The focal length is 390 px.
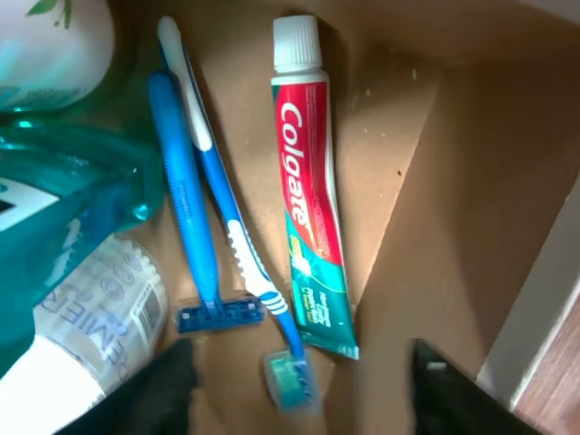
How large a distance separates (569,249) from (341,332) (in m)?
0.112

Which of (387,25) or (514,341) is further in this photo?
(387,25)

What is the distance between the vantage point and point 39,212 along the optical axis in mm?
88

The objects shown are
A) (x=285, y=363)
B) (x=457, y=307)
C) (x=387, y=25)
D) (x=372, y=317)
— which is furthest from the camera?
(x=285, y=363)

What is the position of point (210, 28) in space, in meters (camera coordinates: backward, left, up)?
(-0.151, 0.030, 0.072)

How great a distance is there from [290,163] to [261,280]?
0.056 metres

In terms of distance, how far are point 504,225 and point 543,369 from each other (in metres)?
0.167

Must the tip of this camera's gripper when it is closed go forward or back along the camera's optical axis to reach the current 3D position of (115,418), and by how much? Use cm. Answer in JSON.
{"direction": "back", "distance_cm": 3.5}

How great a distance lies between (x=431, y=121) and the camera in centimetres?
16.1

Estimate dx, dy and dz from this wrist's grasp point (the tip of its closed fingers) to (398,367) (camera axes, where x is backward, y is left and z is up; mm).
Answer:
(-51, -38, -23)

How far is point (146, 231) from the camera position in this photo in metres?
0.178

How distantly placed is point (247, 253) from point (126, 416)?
110 millimetres

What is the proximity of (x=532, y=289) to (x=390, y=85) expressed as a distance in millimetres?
102

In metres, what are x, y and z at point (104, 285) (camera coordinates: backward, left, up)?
(-0.141, 0.066, -0.024)

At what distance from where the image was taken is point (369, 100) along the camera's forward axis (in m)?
0.162

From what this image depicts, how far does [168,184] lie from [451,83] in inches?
4.82

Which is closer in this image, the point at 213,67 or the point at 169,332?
the point at 213,67

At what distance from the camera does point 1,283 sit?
0.245ft

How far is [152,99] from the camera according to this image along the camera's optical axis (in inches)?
5.81

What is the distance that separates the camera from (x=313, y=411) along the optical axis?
21.8cm

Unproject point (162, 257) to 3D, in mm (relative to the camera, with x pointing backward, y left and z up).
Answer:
(-182, 58, -19)

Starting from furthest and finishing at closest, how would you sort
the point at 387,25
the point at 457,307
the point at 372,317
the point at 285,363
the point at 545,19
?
the point at 285,363 > the point at 372,317 > the point at 387,25 > the point at 457,307 > the point at 545,19

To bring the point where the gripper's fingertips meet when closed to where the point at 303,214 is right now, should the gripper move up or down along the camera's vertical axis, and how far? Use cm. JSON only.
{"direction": "up", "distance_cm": 3.5}

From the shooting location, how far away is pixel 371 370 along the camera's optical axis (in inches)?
6.61

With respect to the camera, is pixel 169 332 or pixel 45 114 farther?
pixel 169 332

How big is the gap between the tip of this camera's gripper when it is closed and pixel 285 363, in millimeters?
112

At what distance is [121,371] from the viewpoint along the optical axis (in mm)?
127
